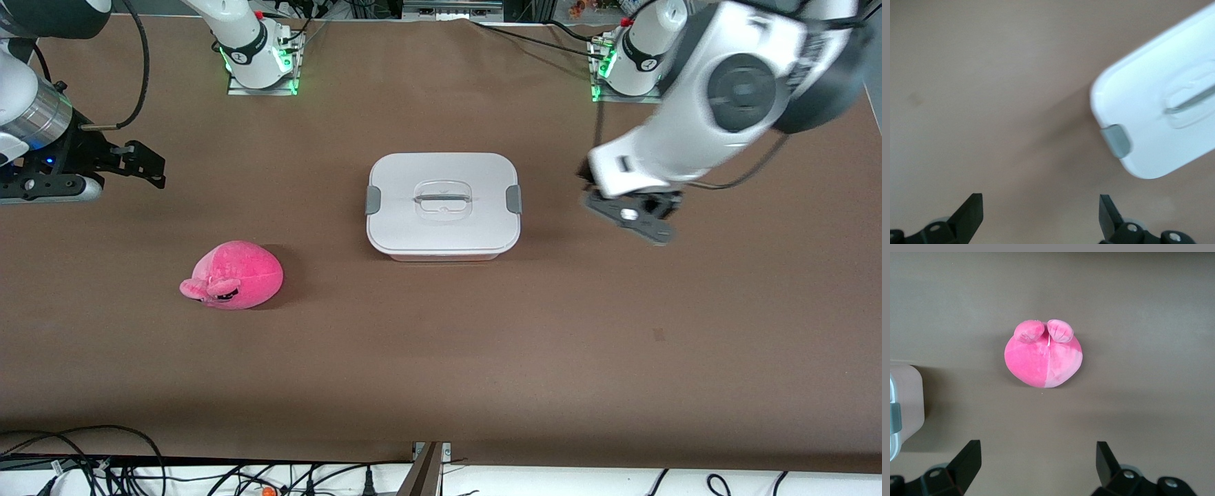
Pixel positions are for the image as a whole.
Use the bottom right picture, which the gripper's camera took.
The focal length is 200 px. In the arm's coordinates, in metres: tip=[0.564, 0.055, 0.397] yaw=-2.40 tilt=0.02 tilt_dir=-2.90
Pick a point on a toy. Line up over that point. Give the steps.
Toy: at (1044, 359)
Spot straight below the gripper: (1045, 385)
Offset right in the picture ~ -0.002 m
Offset up in the picture ~ 0.061 m
Picture right, in the arm's axes = (cos(yaw), sin(yaw)) = (cos(-2.40), sin(-2.40)) = (-0.737, -0.675)
Picture up, in the arm's axes = (-sin(yaw), cos(yaw)) = (0.675, -0.737)
Move = offset right * picture right + offset up * picture up = -0.002 * (-0.737, -0.675) + 0.061 * (0.675, -0.737) = (0.043, -0.044) m
Goal = tip + move = (0.564, 0.055) + (0.043, -0.044) = (0.607, 0.011) m
Distance to move = sqrt(0.043**2 + (-0.044)**2) = 0.062 m
Lined up before moving (within 0.02 m)? 0.062 >= 0.02, so no
